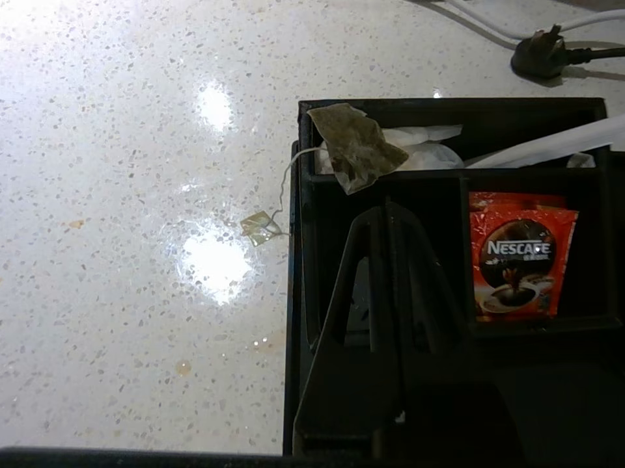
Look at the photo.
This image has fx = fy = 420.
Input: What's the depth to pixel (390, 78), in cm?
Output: 32.1 cm.
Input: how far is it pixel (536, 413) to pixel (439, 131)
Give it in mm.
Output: 166 mm.
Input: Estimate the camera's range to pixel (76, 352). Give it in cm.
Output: 25.0 cm.
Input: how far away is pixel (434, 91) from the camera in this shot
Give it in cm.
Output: 32.0 cm.
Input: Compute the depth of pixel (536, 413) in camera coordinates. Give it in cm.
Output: 22.3 cm.
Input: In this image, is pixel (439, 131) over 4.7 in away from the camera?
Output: Yes.
